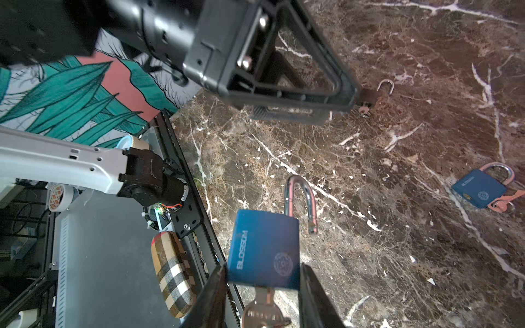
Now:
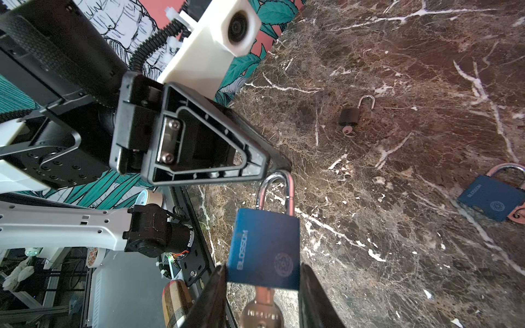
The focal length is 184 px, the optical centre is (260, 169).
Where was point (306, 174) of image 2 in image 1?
[316, 146]
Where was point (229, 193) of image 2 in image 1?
[230, 153]
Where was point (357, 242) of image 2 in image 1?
[358, 213]
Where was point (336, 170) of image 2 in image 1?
[347, 147]
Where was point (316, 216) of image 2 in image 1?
[321, 187]
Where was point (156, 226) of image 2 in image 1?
[154, 173]
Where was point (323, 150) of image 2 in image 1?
[335, 126]
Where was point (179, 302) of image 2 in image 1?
[173, 252]
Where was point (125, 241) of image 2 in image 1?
[120, 184]
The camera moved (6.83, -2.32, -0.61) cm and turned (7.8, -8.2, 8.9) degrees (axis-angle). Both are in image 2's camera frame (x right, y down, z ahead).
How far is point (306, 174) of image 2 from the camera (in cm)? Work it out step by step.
Match in image 1: (316, 146)
Lens distortion: small
Without the rotation = (316, 146) rotated by (-7.8, 8.2, -8.9) degrees = (343, 160)
Shift in x = 343 - 306 = 37 px
Pixels from centre = 343 - 260 = 83 px
Depth = (focal length * move right - pixels from centre * move ahead) / shift = (184 * 6.83 - 83 * (-0.61)) / 37 = (1256.72 - (-50.63)) / 37 = 1307.35 / 37 = 35.3 cm
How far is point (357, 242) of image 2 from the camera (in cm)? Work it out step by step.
Match in image 1: (358, 213)
Lens distortion: small, but non-square pixels can throw off triangulation
Depth: about 26.7 cm
